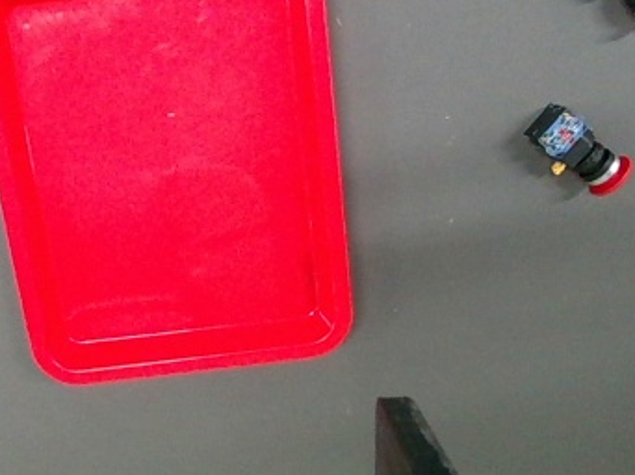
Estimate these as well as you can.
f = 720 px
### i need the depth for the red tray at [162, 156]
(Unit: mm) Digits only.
575

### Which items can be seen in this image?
A red tray, a black component with a red round end, a partly visible dark object in the upper right corner, and what appears to be a dark gripper finger at the bottom edge are in view.

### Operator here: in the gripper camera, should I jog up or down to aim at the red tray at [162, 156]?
up

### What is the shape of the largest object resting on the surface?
It appears to be rectangular with rounded corners.

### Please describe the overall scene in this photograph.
The photograph shows a plain grey surface viewed from above, with an empty red tray occupying much of the left side. On the right lies a small, mostly black component with a red, disc-like end, and another dark object is only just visible at the upper right corner. A dark shape, probably part of the gripper, extends into view from the bottom edge.

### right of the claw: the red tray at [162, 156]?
No.

